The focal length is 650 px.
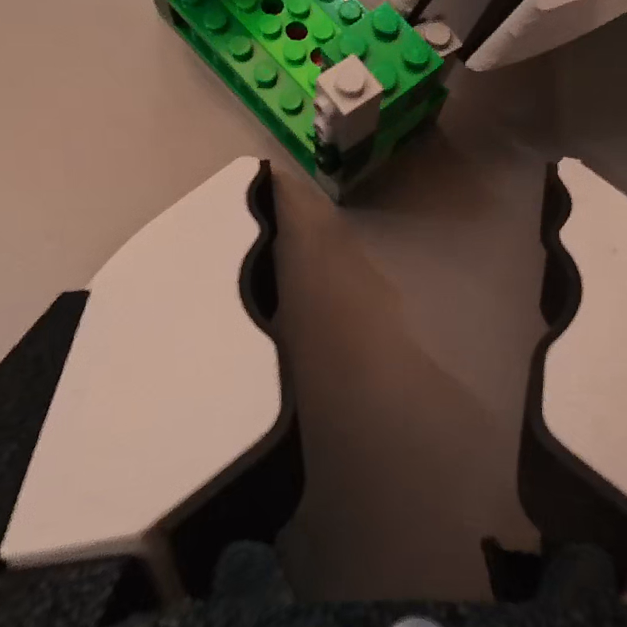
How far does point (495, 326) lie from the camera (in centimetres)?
14.2

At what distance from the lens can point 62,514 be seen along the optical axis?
0.236 ft

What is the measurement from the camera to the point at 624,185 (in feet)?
0.479

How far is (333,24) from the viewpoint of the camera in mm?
134

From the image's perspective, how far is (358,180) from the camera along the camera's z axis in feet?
0.456

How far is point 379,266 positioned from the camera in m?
0.144

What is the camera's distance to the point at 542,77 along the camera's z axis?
0.491 feet

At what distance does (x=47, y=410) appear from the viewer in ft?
0.268

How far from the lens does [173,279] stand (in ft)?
0.321
